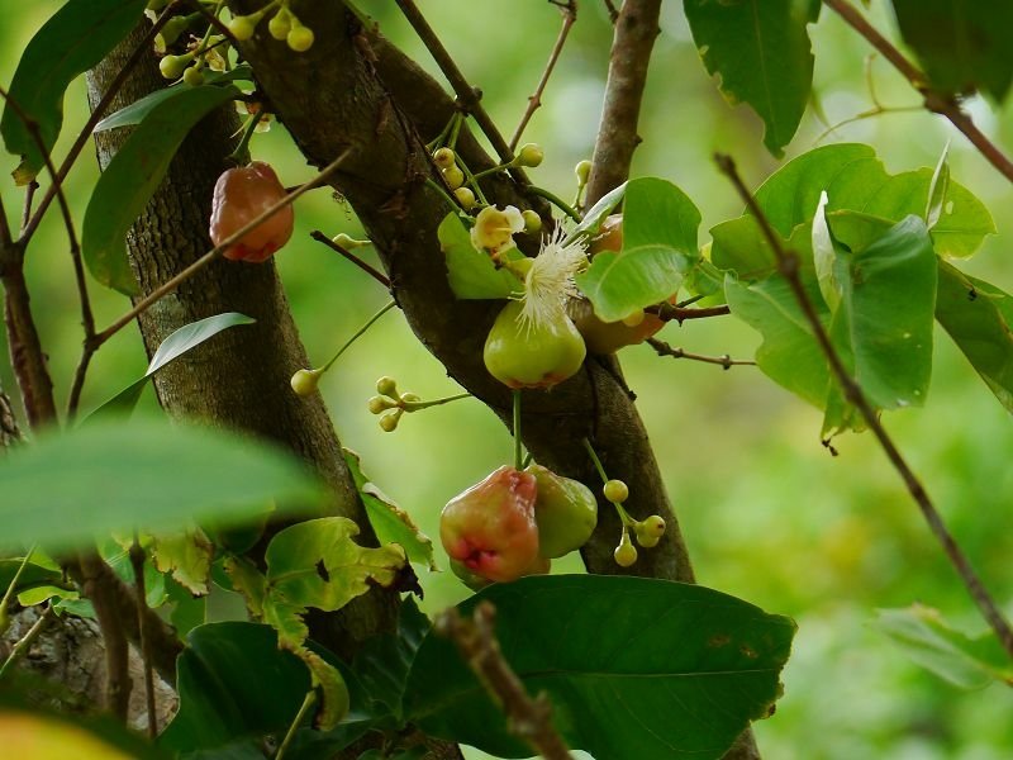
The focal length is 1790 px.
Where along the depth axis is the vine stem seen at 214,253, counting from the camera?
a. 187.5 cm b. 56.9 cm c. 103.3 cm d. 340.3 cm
b. 56.9 cm

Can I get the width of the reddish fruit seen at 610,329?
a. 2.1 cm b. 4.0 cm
b. 4.0 cm

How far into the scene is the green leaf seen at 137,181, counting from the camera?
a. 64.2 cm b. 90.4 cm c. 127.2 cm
a. 64.2 cm

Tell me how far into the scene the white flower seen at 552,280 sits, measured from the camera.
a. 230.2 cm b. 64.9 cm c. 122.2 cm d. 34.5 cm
b. 64.9 cm

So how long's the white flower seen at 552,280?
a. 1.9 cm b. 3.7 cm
b. 3.7 cm

